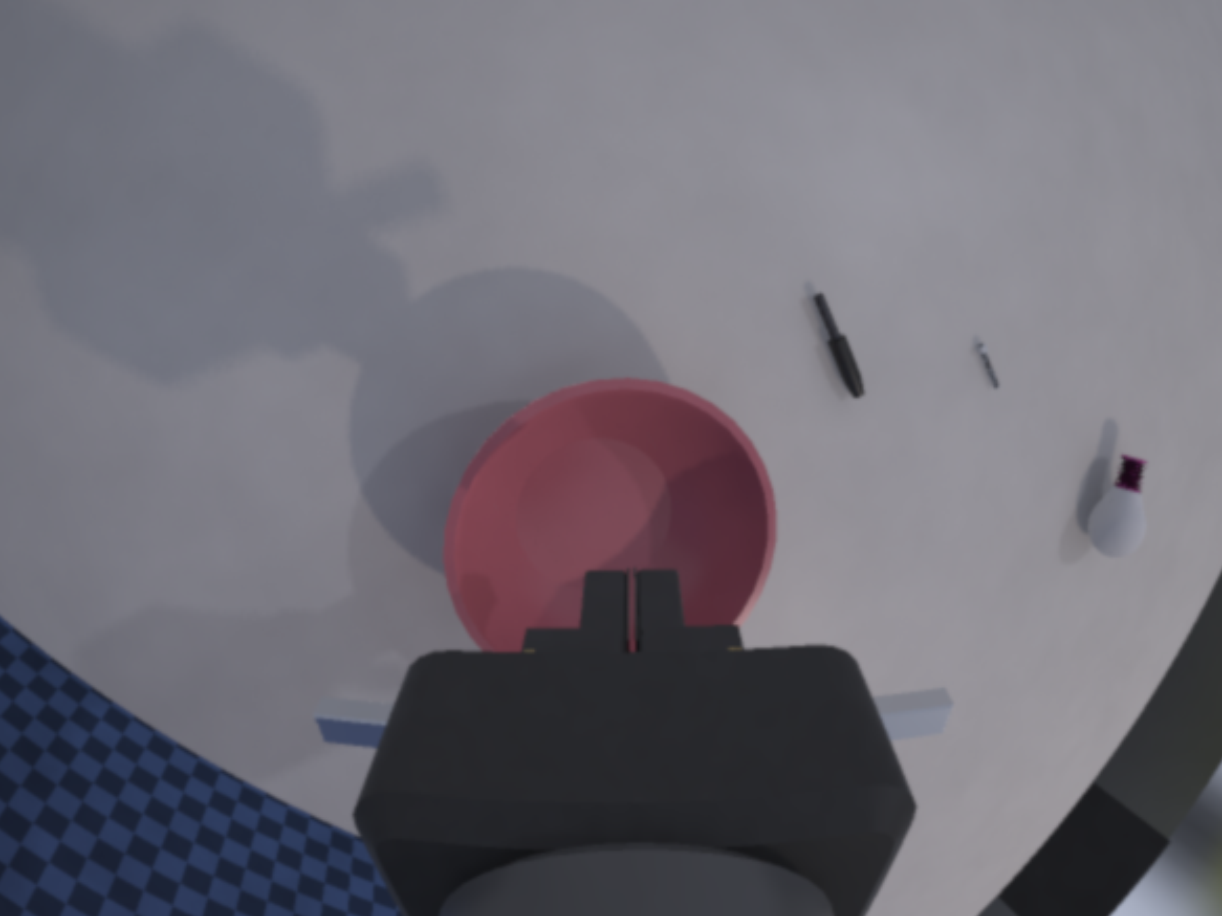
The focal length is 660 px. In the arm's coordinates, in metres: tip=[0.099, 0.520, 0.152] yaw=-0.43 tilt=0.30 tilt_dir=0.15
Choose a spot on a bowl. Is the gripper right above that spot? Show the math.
Bowl: at (608, 510)
Where the gripper would land: (585, 511)
Offset right in the image: about 0.008 m
Offset up in the image: about 0.000 m
Image right, in the arm's axes = (cos(yaw), sin(yaw)) = (cos(-0.43), sin(-0.43)) = (0.909, -0.417)
Image up, in the arm's axes = (-sin(yaw), cos(yaw)) = (0.417, 0.909)
Move = offset right * image right + offset up * image up = 0.008 * (0.909, -0.417) + 0.000 * (0.417, 0.909) = (0.007, -0.003) m
Target = tip + move = (0.099, 0.520) + (0.007, -0.003) = (0.106, 0.517) m
Length of the move = sqrt(0.007^2 + (-0.003)^2) = 0.008 m
Lined up (within 0.02 m)? 0.008 < 0.02, so yes
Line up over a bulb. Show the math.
Bulb: at (1120, 512)
Where the gripper would land: (585, 511)
Offset right in the image: about 0.267 m
Offset up in the image: about -0.028 m
Image right, in the arm's axes = (cos(yaw), sin(yaw)) = (cos(-0.43), sin(-0.43)) = (0.909, -0.417)
Image up, in the arm's axes = (-sin(yaw), cos(yaw)) = (0.417, 0.909)
Move = offset right * image right + offset up * image up = 0.267 * (0.909, -0.417) + (-0.028) * (0.417, 0.909) = (0.231, -0.137) m
Target = tip + move = (0.099, 0.520) + (0.231, -0.137) = (0.330, 0.383) m
Length of the move = sqrt(0.231^2 + (-0.137)^2) = 0.269 m
Lined up to begin with (within 0.02 m)? 0.269 >= 0.02, so no
